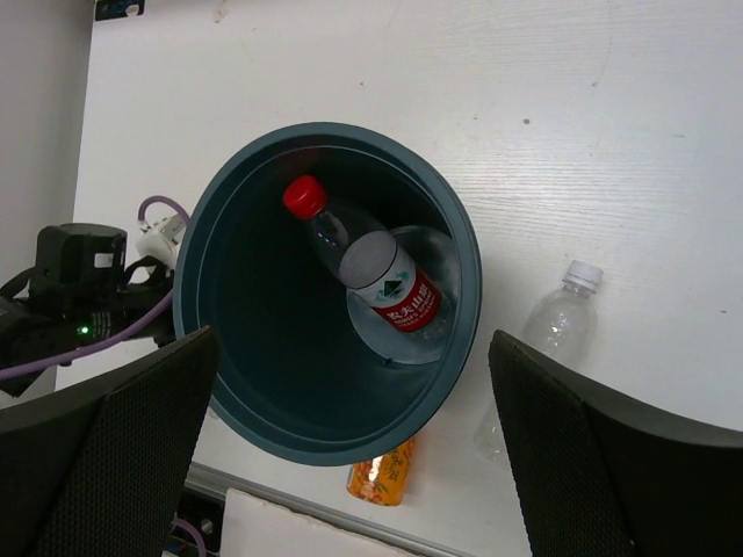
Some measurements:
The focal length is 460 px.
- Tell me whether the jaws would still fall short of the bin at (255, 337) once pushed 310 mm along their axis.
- No
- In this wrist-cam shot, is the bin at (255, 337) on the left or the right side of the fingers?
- Left
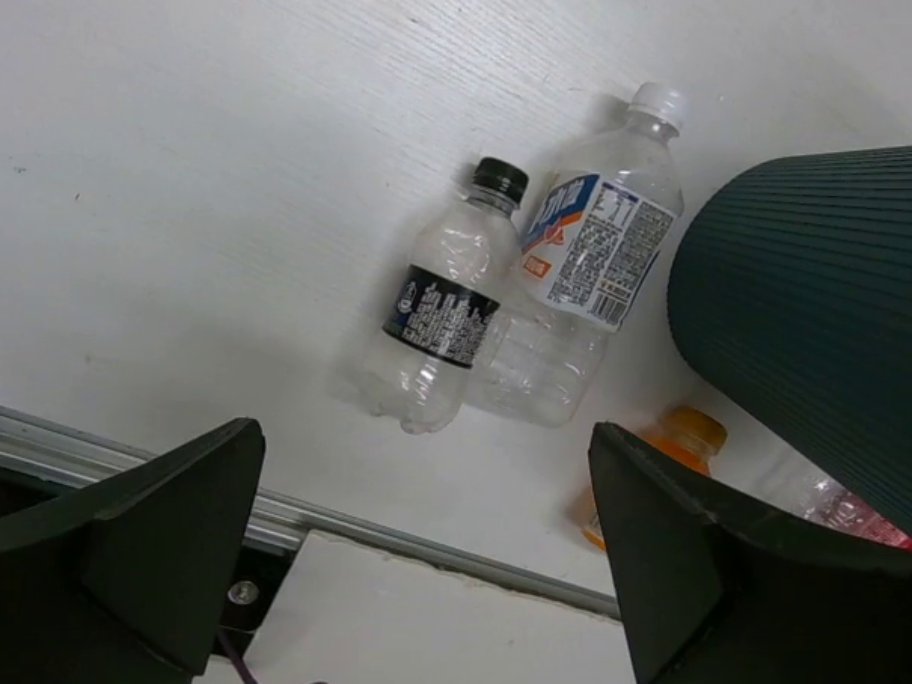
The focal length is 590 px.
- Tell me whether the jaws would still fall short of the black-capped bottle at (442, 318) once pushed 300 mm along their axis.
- No
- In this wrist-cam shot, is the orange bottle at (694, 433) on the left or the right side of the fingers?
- Right
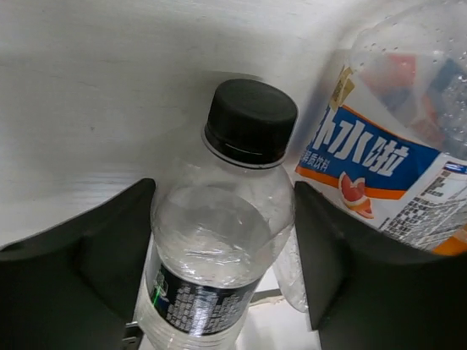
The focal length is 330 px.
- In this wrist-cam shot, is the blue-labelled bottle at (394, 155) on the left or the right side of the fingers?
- Right
